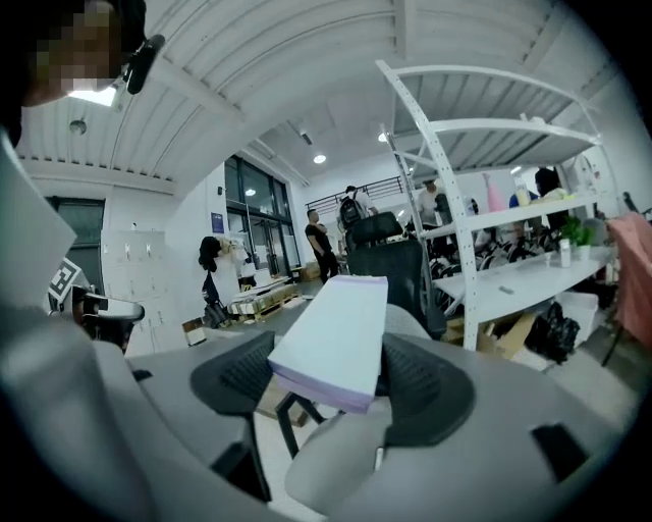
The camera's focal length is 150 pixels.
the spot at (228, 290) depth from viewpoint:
2.75 metres
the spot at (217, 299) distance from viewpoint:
2.17 metres
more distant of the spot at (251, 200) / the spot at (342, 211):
The spot at (251, 200)
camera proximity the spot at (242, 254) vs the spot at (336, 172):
The spot at (242, 254)
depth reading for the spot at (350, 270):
1.08 metres
